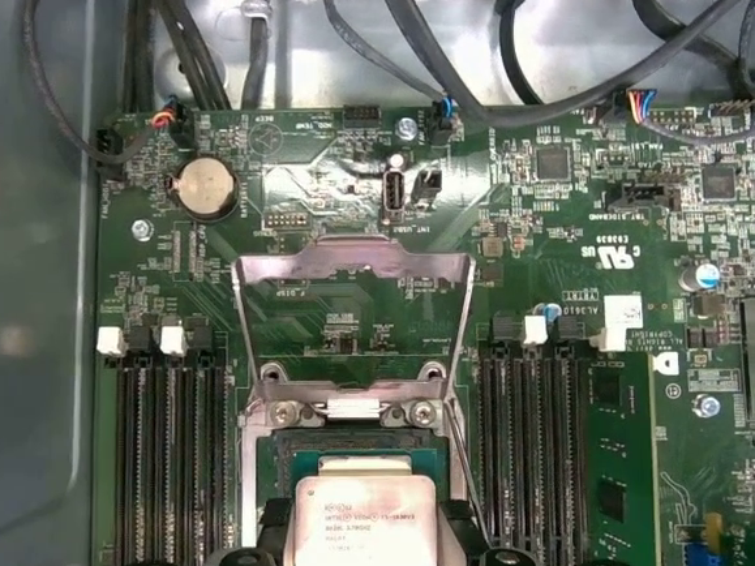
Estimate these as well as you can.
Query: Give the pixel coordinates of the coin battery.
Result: (204,187)
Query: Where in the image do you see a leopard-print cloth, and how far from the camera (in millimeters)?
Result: Leopard-print cloth not found.
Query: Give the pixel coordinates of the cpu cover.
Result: (351,258)
